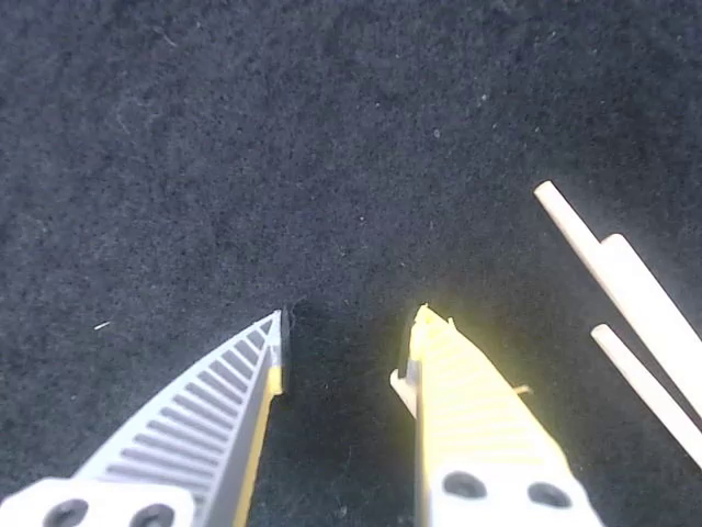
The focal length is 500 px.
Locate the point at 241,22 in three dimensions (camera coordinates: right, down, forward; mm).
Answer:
(-22, -54, 115)

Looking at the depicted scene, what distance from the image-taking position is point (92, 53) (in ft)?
0.370

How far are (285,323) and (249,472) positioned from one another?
0.125 feet

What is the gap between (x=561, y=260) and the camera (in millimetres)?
128

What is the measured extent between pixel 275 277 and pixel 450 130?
0.183 ft

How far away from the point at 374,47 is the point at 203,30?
40 millimetres

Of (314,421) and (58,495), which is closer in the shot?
(58,495)

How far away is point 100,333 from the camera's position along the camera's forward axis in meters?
0.120

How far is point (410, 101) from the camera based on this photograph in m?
0.120

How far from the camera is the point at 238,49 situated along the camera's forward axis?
0.379 ft

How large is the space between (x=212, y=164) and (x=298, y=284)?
0.116 feet

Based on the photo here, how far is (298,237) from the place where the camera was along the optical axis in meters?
0.122

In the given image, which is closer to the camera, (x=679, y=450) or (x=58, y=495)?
(x=58, y=495)

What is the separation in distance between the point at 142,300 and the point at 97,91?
0.160 feet

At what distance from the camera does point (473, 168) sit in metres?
0.124

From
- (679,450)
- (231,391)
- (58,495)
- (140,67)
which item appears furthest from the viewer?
(679,450)

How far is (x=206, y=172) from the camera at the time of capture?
11.8cm

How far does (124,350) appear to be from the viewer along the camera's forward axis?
0.121 meters

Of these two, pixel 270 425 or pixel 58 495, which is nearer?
pixel 58 495

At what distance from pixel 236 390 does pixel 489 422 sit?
1.81 inches

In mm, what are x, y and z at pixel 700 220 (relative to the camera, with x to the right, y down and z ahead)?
(93, -10, 129)

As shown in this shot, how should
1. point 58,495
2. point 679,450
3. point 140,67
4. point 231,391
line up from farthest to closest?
1. point 679,450
2. point 140,67
3. point 231,391
4. point 58,495

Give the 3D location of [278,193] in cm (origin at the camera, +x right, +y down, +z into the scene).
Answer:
(-1.5, -1.5, 12.0)
